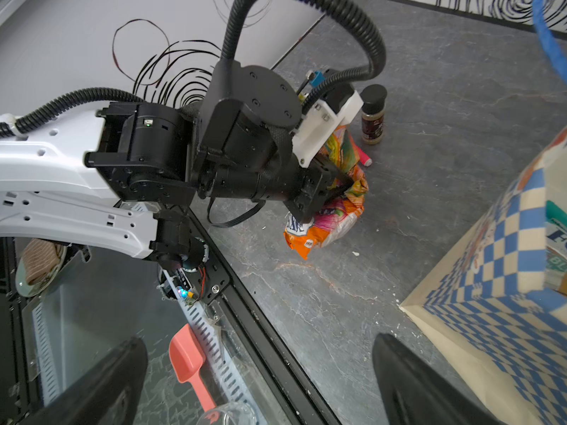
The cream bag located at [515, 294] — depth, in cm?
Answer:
14.9
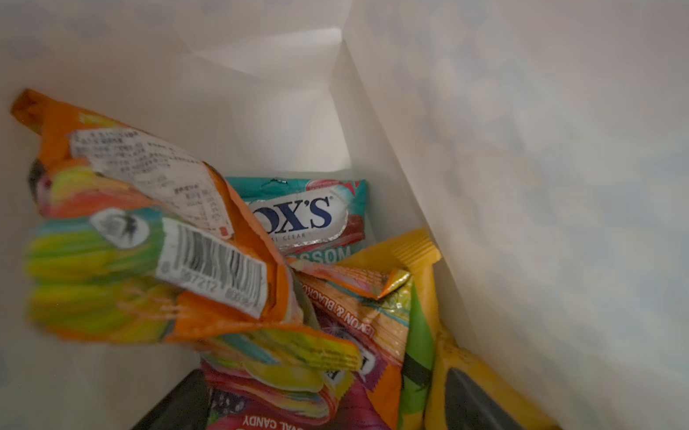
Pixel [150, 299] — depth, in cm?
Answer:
6.4
